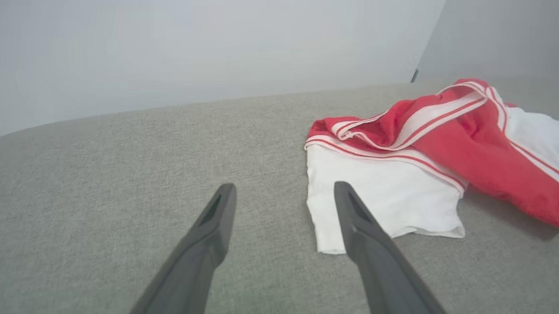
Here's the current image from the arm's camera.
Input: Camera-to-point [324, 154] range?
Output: 25 centimeters
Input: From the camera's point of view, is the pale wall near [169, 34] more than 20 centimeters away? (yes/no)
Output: yes
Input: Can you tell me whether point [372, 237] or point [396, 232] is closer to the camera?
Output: point [372, 237]
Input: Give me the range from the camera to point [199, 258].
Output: 7 centimeters
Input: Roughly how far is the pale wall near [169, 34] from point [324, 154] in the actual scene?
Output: 39 centimeters
